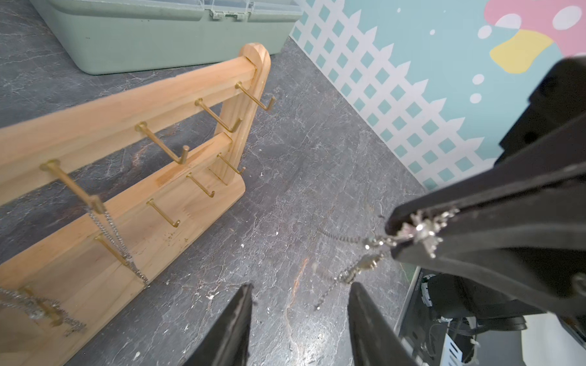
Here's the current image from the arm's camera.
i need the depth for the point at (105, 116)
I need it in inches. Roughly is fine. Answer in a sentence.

The point at (105, 116) sits about 4 inches away.

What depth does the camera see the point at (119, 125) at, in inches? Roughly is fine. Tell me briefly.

Estimated at 4 inches.

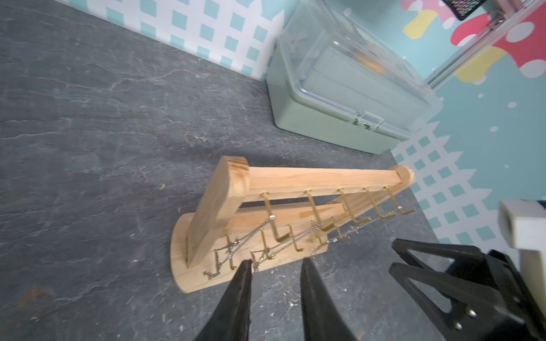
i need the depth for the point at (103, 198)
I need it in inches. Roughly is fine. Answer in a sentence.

The point at (103, 198) sits about 9 inches away.

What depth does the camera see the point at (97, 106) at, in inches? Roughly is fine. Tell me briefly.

Estimated at 11 inches.

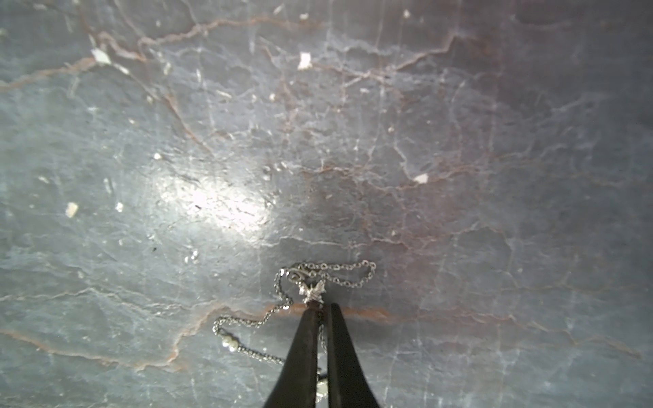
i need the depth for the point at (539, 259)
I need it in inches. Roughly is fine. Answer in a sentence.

The point at (539, 259) sits about 3 inches away.

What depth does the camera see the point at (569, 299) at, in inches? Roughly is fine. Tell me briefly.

Estimated at 4 inches.

